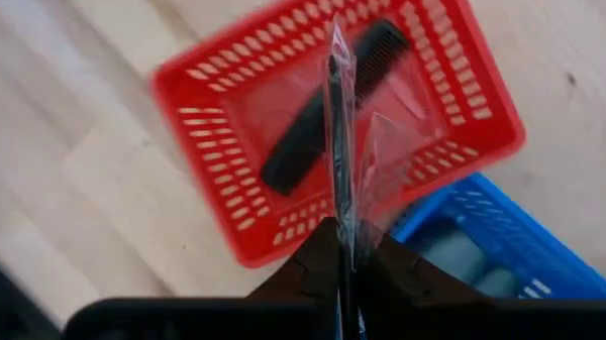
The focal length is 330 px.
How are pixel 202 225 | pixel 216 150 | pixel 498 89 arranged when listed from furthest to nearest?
1. pixel 202 225
2. pixel 216 150
3. pixel 498 89

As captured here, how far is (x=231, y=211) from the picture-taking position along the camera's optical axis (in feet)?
0.643

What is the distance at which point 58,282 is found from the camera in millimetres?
257

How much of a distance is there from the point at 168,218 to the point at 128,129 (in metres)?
0.068

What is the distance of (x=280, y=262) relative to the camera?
0.238m

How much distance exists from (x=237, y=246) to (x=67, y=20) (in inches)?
7.69

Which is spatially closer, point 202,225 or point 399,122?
point 399,122

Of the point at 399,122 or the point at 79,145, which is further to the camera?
the point at 79,145

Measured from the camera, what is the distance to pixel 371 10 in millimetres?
195

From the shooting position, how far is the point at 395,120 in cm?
21.3

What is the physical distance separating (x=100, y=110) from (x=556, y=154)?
308 mm

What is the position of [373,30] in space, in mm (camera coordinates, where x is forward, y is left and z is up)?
(192, -40, 80)

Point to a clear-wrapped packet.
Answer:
(339, 142)

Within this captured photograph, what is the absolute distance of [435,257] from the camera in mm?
207

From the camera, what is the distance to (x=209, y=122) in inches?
8.05

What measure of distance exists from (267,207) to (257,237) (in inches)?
1.15

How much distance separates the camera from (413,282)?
6.5cm

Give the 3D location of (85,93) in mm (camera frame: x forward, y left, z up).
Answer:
(235, 151, 53)

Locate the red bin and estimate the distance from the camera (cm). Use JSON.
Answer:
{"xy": [229, 123], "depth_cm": 21.9}
